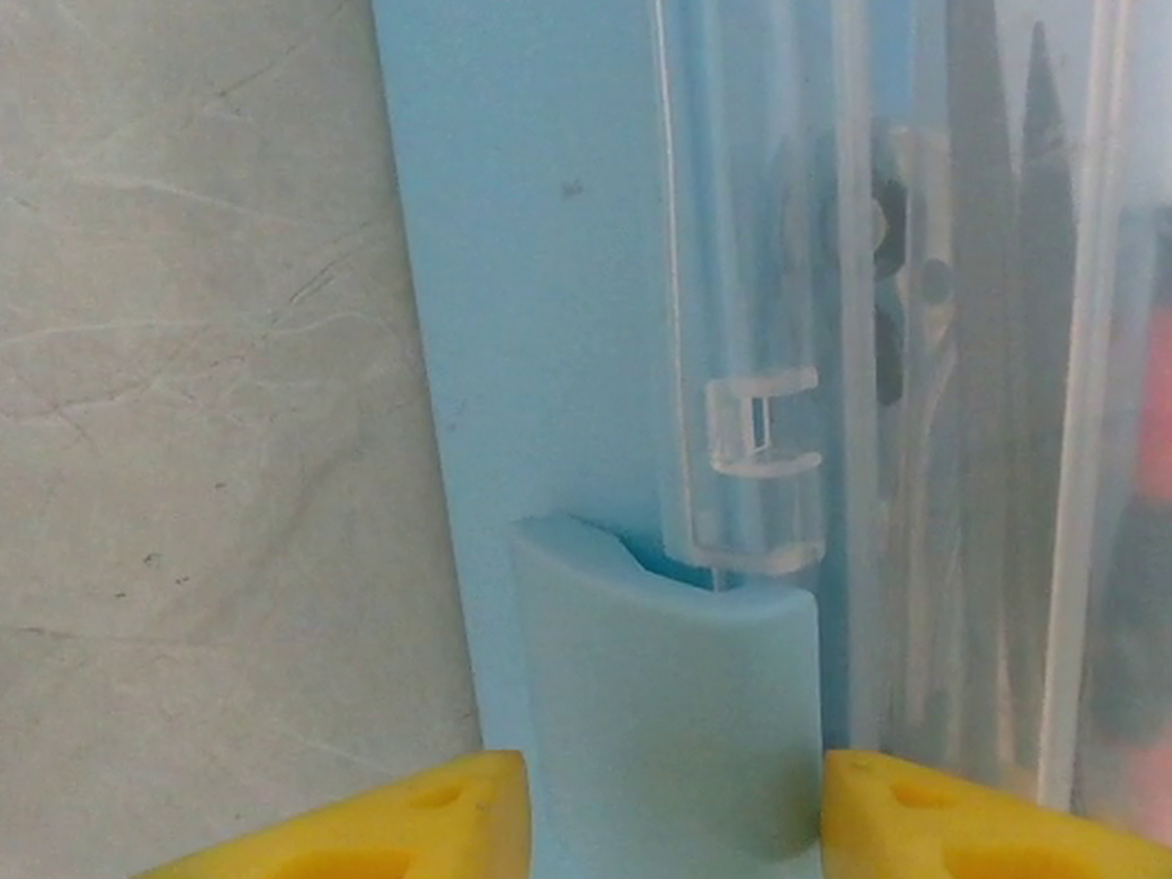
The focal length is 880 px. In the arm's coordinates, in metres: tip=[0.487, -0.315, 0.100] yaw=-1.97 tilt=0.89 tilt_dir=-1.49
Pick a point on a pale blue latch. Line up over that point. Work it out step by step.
Pale blue latch: pixel (670, 733)
Going straight down, the gripper lands at: (605, 769)
Gap right in the picture ≈ 0.004 m
Gap up in the picture ≈ 0.005 m
Picture right, in the arm's axes = (cos(yaw), sin(yaw)) = (cos(-1.97), sin(-1.97)) = (-0.389, -0.921)
Picture up, in the arm's axes = (-sin(yaw), cos(yaw)) = (0.921, -0.389)
Move = gap right × picture right + gap up × picture up = 0.004 × (-0.389, -0.921) + 0.005 × (0.921, -0.389) = (0.003, -0.006) m
New position = tip + move = (0.487, -0.315) + (0.003, -0.006) = (0.490, -0.321) m
Length of the move = √(0.003² + (-0.006)²) = 0.007 m
Lined up before moving (within 0.02 m)? 0.007 < 0.02, so yes
